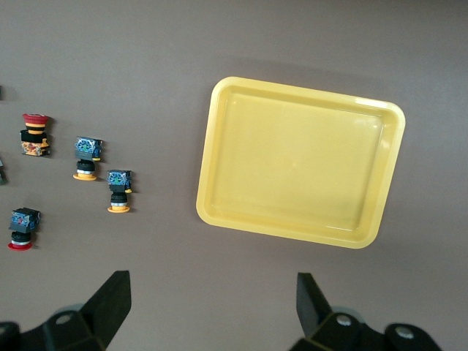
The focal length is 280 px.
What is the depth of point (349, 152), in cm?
51.4
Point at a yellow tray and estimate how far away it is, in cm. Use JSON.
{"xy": [300, 230], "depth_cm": 52.6}
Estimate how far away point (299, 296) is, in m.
0.14
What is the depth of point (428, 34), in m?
0.48
